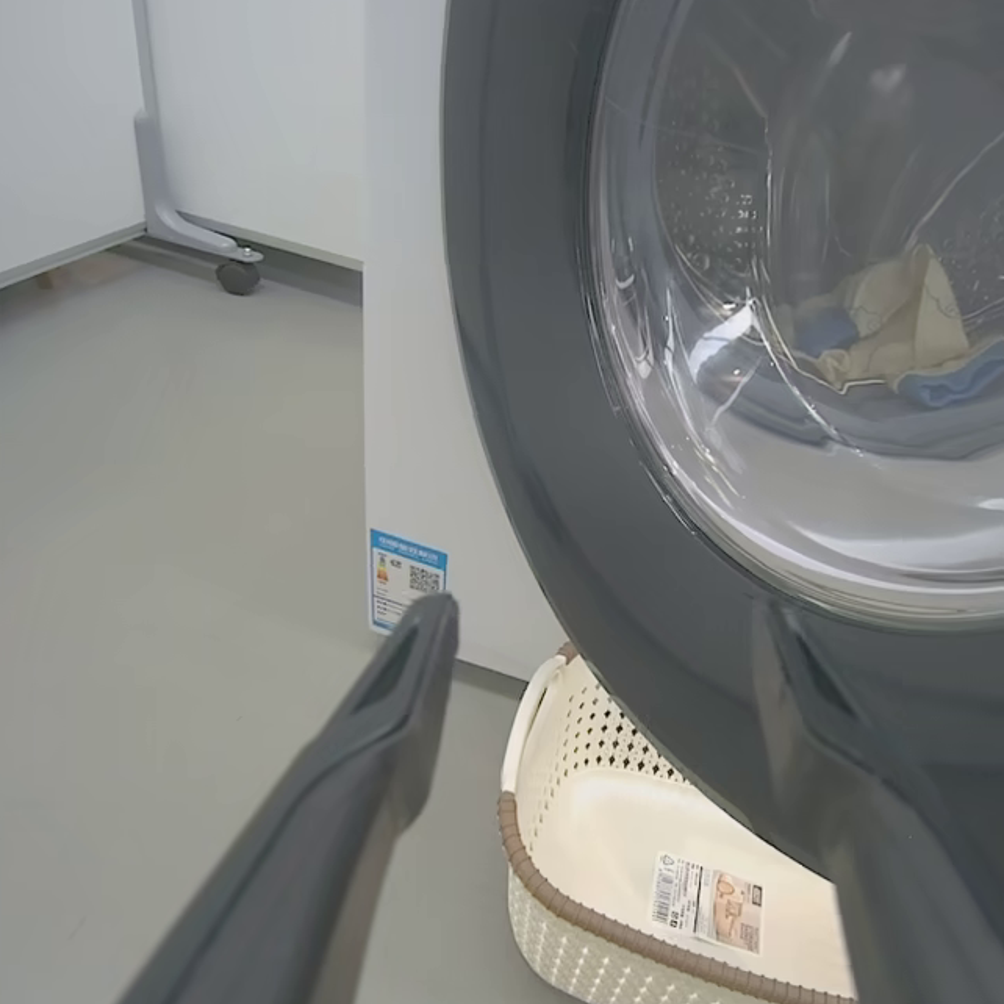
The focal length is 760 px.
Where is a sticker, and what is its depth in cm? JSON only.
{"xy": [702, 896], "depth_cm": 53.2}
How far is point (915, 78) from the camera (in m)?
0.382
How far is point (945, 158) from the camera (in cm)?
40.0
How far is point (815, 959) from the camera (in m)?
0.508
